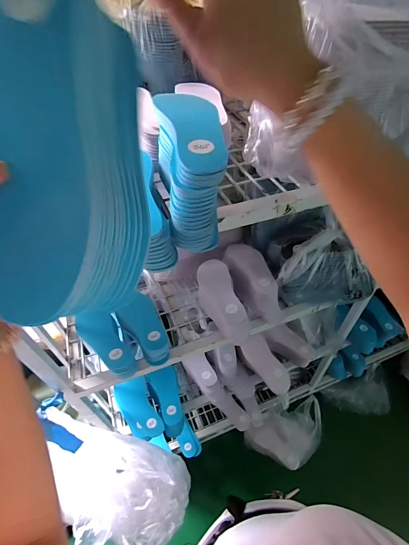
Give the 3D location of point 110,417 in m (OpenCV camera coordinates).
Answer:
(-0.282, 0.439, 0.883)

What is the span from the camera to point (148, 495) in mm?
626

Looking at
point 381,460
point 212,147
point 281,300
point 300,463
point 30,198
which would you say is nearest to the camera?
point 30,198

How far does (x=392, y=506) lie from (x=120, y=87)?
1.68 meters

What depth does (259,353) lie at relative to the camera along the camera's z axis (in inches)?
36.02

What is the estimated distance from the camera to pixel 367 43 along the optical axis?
335 millimetres

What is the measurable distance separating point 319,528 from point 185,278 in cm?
64.0

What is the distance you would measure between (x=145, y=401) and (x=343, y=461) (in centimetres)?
107.8

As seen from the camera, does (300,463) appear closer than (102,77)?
No

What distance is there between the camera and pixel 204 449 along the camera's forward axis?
1.31 meters

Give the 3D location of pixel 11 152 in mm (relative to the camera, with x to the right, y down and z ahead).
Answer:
(-111, -68, 189)

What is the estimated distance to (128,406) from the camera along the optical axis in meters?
0.85

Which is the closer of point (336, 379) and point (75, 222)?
point (75, 222)

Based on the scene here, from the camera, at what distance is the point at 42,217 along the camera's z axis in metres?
0.21

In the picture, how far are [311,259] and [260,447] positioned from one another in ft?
2.88

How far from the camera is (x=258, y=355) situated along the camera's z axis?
36.11 inches

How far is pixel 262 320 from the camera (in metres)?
0.69

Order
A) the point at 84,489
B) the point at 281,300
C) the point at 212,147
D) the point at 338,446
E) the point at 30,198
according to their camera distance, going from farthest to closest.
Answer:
1. the point at 338,446
2. the point at 281,300
3. the point at 84,489
4. the point at 212,147
5. the point at 30,198

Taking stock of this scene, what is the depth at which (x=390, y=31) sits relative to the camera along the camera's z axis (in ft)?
1.21

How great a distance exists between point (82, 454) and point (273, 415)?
77.9cm

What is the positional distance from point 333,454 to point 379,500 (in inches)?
9.51

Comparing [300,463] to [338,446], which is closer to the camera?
[300,463]

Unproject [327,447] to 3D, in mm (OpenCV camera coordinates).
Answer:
(602, 855, 1346)
